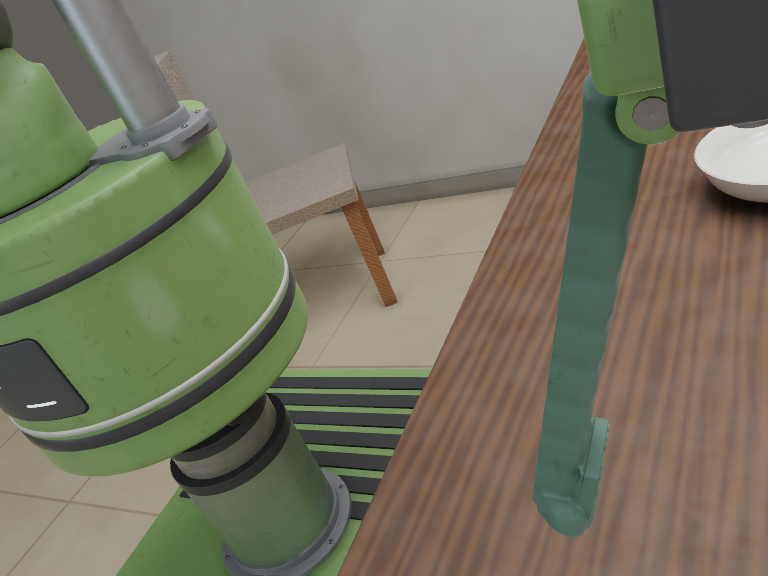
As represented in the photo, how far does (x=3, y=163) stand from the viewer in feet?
1.900

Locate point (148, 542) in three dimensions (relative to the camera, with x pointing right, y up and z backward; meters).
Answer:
(-0.364, -0.394, -1.045)

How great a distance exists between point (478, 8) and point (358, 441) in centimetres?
184.0

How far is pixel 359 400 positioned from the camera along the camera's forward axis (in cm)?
113.7

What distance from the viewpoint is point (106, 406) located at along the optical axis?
0.624 metres

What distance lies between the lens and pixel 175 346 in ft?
2.046

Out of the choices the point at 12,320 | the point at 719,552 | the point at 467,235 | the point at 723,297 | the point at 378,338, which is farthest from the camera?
the point at 467,235

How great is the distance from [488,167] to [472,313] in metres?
2.039

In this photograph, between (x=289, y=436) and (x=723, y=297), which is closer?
(x=723, y=297)

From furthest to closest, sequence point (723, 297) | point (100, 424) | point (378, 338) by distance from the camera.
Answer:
1. point (378, 338)
2. point (723, 297)
3. point (100, 424)

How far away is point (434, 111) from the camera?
268.7 cm

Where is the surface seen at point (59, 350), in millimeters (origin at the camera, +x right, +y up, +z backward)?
(-283, -55, -590)

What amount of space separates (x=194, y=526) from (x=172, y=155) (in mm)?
663

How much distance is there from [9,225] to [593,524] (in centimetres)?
53.5

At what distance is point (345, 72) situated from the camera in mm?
2728

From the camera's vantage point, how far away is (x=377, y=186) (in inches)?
118.82

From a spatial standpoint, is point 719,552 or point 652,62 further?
point 719,552

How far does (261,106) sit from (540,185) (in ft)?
7.286

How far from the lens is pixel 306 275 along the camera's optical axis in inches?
108.66

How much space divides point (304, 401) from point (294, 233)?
6.686ft

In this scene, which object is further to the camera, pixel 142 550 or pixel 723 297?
pixel 142 550

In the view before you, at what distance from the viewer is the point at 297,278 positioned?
2.767 meters

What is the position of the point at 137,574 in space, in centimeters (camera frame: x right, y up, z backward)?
(-36.4, -42.3, -99.8)
